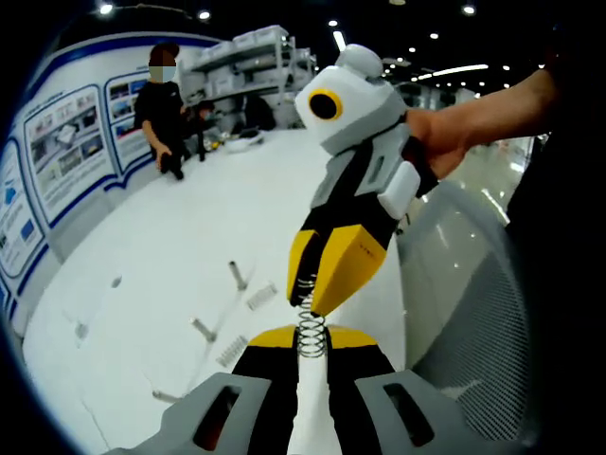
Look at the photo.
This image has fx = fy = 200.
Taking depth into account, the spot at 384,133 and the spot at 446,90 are 663.5 centimetres apart.
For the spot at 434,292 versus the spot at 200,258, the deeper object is the spot at 200,258.
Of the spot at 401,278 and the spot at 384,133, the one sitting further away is the spot at 401,278.
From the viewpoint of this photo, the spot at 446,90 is 362.6 centimetres away.
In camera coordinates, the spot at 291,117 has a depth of 224.5 centimetres.
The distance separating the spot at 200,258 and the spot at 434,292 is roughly 44.1 centimetres.
